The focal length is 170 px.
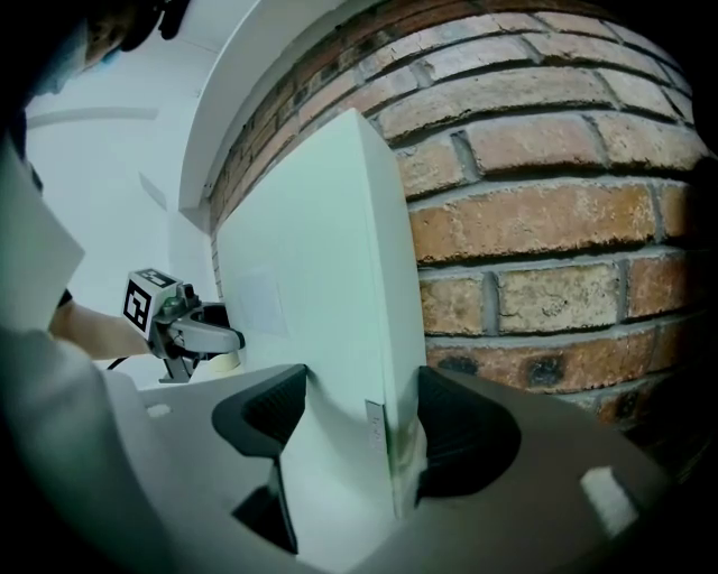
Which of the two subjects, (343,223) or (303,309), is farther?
(303,309)

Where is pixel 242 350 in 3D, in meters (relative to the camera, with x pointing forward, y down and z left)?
(0.146, 0.069, 0.123)

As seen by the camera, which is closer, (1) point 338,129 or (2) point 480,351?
(1) point 338,129

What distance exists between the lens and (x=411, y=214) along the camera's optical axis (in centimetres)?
13.4

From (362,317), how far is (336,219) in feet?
0.142

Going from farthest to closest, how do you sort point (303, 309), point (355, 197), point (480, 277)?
point (480, 277)
point (303, 309)
point (355, 197)

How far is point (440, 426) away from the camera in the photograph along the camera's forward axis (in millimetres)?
59

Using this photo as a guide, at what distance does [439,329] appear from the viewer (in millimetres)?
134

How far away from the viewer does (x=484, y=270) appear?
10.9 centimetres

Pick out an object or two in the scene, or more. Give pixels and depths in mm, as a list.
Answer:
- box (314, 258): 79 mm

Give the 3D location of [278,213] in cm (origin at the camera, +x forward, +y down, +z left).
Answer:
(9.3, -4.3, 5.1)

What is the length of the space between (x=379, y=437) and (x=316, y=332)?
6.3 centimetres

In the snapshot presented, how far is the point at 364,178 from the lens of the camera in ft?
0.205

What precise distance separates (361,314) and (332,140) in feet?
0.272

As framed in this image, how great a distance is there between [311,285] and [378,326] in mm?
40

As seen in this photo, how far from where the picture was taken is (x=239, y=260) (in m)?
0.123

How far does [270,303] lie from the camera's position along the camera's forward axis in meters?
0.106

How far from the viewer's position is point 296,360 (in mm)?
99
